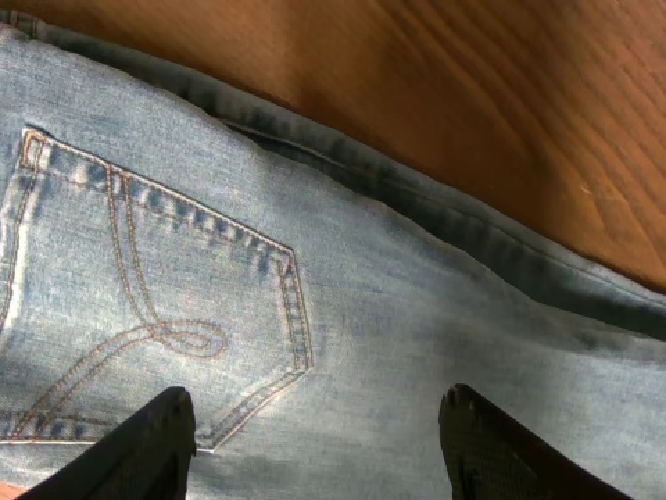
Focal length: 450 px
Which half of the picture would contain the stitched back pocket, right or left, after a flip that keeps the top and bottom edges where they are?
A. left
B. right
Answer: B
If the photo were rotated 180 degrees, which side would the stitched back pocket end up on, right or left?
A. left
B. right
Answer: B
